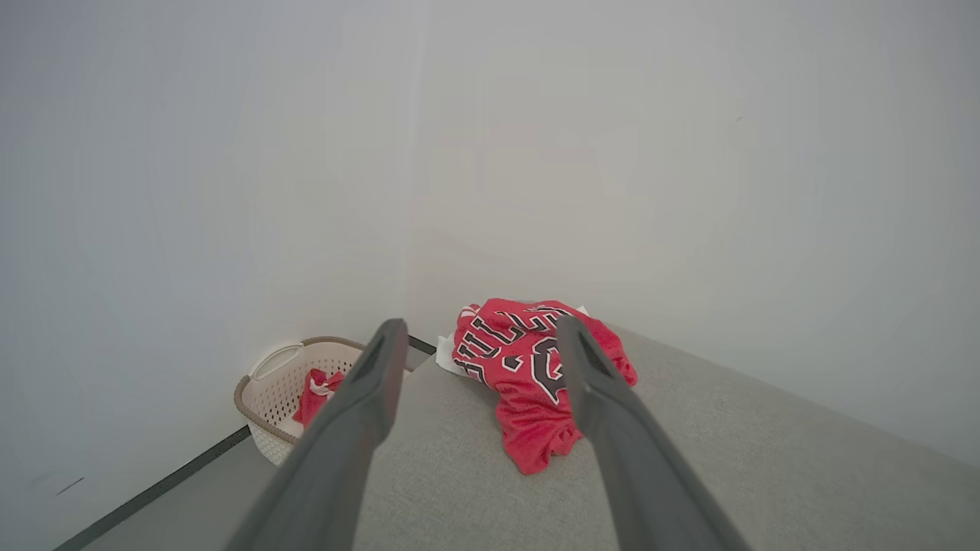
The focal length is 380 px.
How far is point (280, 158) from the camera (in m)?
0.587
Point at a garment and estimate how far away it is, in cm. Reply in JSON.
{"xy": [505, 353], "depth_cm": 38.9}
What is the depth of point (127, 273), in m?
0.455
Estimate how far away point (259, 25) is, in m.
0.499
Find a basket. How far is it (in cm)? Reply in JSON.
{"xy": [270, 387], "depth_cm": 68.8}
